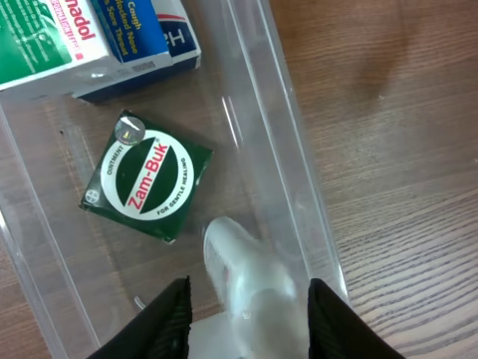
Sighting down the gripper, is the green Zam-Buk box at [146, 177] within 3 centimetres of that line?
A) Yes B) No
B
Is it a move to the right to line the TCP up with the white-and-green box at [23, 35]?
A) Yes B) No
B
tell me up or down in the wrist image to point at the blue-and-white box at [146, 41]
A) up B) down
A
Left or right: where is the blue-and-white box at [146, 41] relative to the jaws?
A) left B) right
A
How far must the end effector move forward until its tips are level with the white-and-green box at [23, 35]?
A) 15 centimetres B) 24 centimetres C) 10 centimetres D) 6 centimetres
D
Forward gap along the approach axis between gripper tips and the green Zam-Buk box at [146, 177]?
A) 3 centimetres B) 5 centimetres C) 11 centimetres D) 23 centimetres
C
Given the gripper's current pointing direction, how far ahead of the fingertips is the blue-and-white box at [146, 41]?
A) 10 centimetres B) 14 centimetres
A
